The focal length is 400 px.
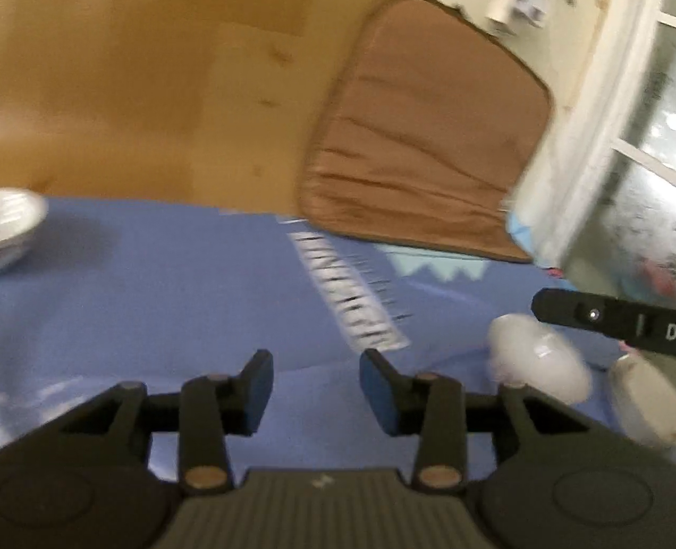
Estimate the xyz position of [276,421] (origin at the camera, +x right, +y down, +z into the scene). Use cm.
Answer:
(-3.2, 7.7, 19.5)

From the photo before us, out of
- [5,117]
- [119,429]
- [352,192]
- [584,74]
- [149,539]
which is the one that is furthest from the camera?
[584,74]

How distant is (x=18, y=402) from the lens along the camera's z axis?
0.463 feet

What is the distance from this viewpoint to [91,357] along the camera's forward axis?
0.186 metres

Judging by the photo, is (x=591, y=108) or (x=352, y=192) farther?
(x=591, y=108)

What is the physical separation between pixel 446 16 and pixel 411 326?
0.373m

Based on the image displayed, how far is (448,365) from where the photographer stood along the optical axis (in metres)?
0.274

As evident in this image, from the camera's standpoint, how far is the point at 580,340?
1.207 ft

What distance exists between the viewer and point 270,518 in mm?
48

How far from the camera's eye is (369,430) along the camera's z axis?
208mm

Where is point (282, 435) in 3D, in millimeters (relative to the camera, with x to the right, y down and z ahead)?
(-28, 82, 190)

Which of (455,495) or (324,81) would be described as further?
(324,81)

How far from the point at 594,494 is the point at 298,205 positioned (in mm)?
440

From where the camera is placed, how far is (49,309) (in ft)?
0.650

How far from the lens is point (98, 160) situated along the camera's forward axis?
1.159ft

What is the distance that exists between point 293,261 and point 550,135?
553mm

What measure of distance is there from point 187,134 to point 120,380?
0.303 meters

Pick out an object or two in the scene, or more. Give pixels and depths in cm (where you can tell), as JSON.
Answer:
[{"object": "wooden floor", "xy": [100, 61], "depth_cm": 30.8}, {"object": "brown cushion", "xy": [424, 131], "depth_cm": 48.4}, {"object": "frosted window", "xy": [674, 178]}, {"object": "blue cloth", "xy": [164, 306], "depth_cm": 24.1}, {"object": "pale grey plate", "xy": [539, 359]}]
